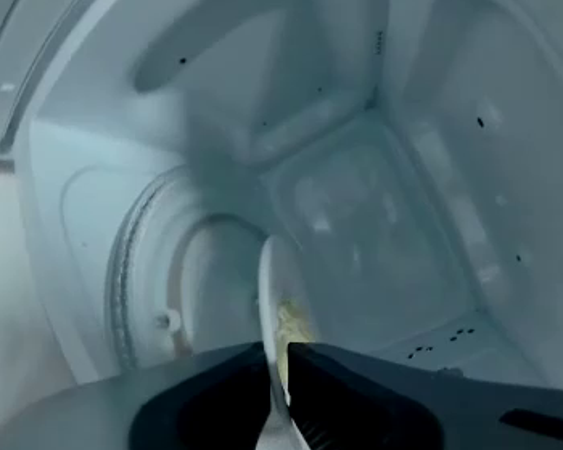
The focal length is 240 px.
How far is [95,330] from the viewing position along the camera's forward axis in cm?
7.7

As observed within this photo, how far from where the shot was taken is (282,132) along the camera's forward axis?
0.860ft

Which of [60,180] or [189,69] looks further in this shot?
[189,69]

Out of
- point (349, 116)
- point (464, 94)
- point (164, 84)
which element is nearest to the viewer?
point (164, 84)

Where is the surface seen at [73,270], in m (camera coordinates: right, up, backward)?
(-0.084, -0.018, -0.079)

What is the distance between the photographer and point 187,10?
0.08 metres

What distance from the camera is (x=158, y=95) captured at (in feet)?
0.40

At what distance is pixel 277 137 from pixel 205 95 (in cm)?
12.8

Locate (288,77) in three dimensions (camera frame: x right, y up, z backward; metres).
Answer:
(0.006, 0.118, -0.178)

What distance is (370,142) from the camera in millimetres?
271

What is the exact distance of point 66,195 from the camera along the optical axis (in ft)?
0.28

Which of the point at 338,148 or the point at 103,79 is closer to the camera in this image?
the point at 103,79

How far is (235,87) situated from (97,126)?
9.5cm

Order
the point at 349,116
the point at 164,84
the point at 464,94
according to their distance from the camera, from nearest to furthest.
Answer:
1. the point at 164,84
2. the point at 464,94
3. the point at 349,116

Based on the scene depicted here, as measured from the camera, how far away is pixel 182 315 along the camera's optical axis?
0.11 m

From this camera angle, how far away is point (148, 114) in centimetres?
12.7

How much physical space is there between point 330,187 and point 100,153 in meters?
0.24

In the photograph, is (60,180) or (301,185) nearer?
(60,180)

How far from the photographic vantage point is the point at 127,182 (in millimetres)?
118

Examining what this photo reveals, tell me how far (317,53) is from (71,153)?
175 mm

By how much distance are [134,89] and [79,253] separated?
0.283ft

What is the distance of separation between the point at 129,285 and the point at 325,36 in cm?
19.1

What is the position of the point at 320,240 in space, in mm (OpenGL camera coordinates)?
(47, -18, -286)
